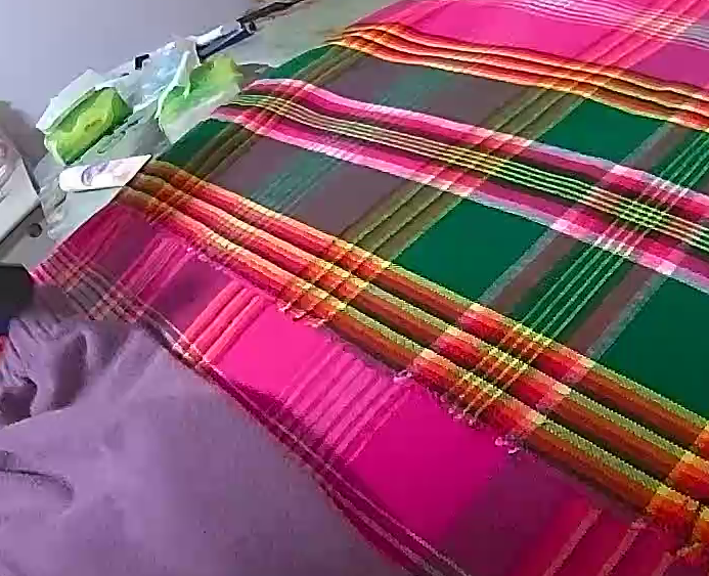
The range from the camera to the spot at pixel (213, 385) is 19.5 cm.
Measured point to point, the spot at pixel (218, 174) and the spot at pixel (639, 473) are 25.0 cm apart.
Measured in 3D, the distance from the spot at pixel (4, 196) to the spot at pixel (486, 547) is 108.9 cm.
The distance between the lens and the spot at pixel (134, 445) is 18.8 cm.
